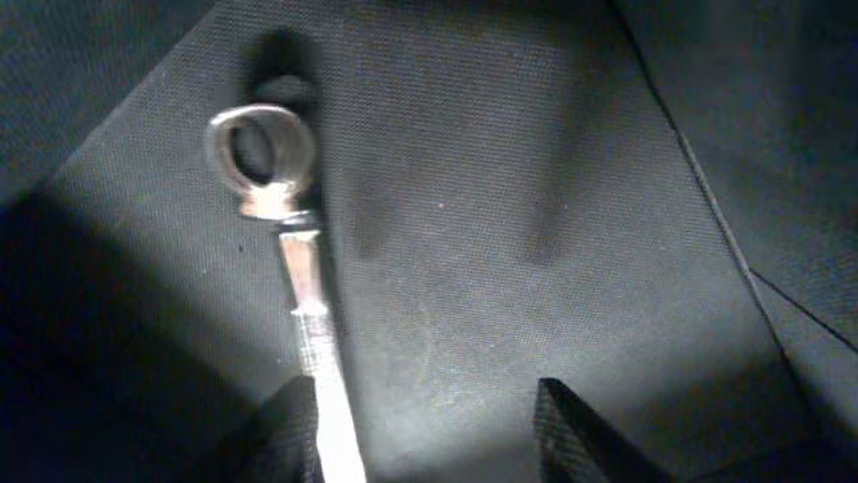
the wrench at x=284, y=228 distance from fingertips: 0.05 m
